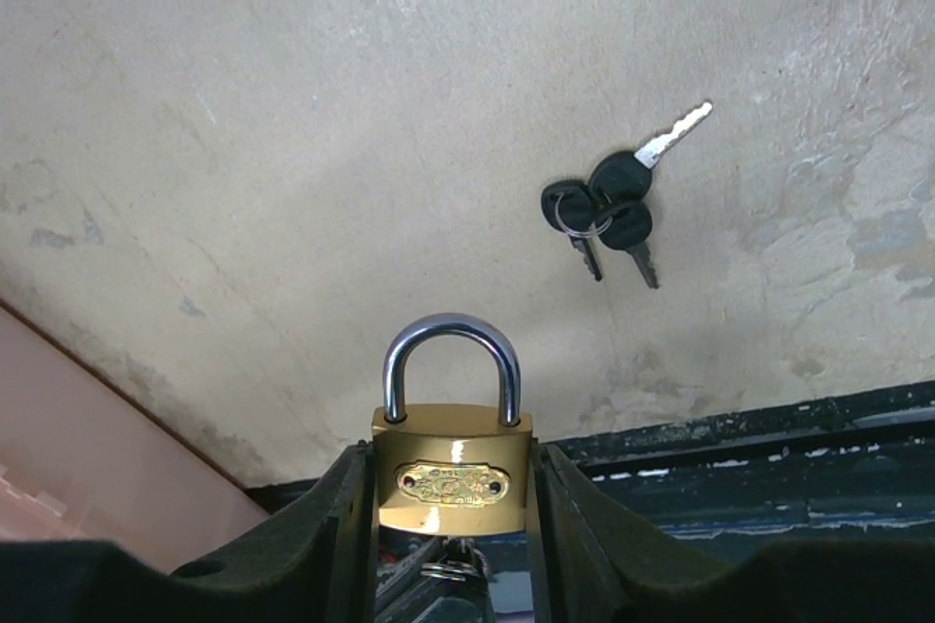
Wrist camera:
(1) The key blade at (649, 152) is where the brass padlock needs to go. Does it have to move closer to the camera or farther from the camera?
Solution: farther
(2) Taking the steel shackle as reference, does the key blade lie to the right or left of it in the picture?
Solution: right
(3) Which way along the image's horizontal axis does the brass padlock need to go to meet the key blade? Reply with left or right.
Solution: right
(4) In the image, to move the key blade to the brass padlock, is the direction down or up?
Solution: down
(5) Is the width of the brass padlock larger than 60 mm? Yes or no?
Solution: no
(6) Seen from the camera, does the steel shackle have to move closer or farther to get over to the key blade?
Solution: farther
(7) To reach the steel shackle, which vertical direction in the picture must the key blade travel?
Solution: down
